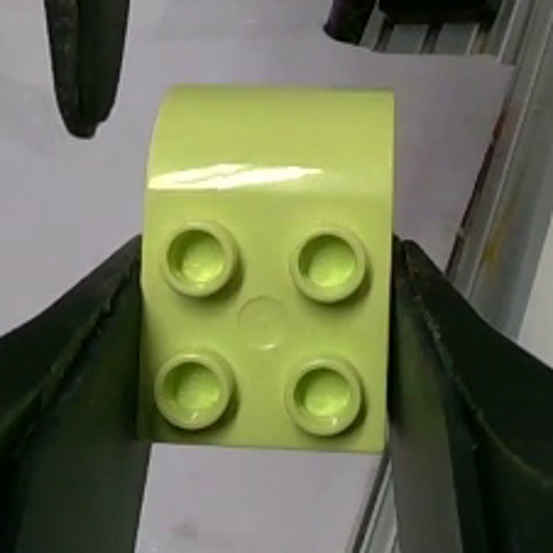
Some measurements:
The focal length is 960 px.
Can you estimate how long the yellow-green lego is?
approximately 1.8 inches
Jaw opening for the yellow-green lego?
approximately 1.2 inches
